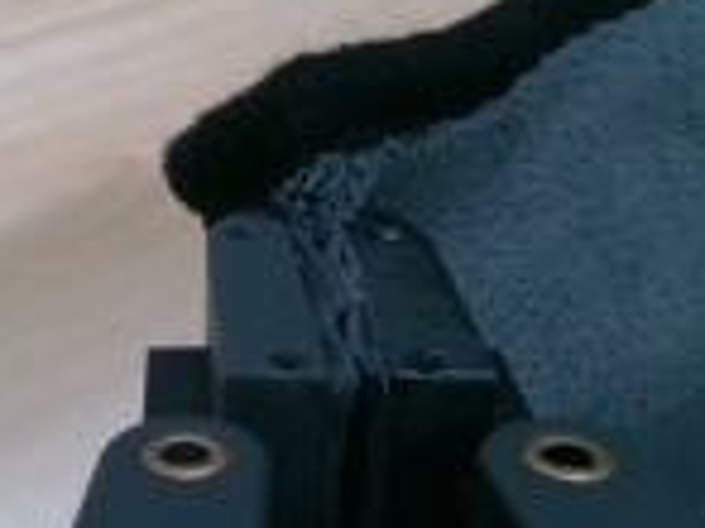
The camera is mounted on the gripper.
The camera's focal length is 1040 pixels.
- 3D distance between the point at (486, 45) and the point at (702, 170): 4.7 cm
- the point at (630, 410) range from camera: 15.9 cm
- the point at (141, 276) vs the point at (486, 45) depth delta: 7.7 cm
- lens-to-point at (429, 487) distance: 8.3 cm
- farther one between the point at (702, 170) and the point at (151, 516): The point at (702, 170)
- dist the point at (175, 525) to the point at (151, 516): 0.2 cm
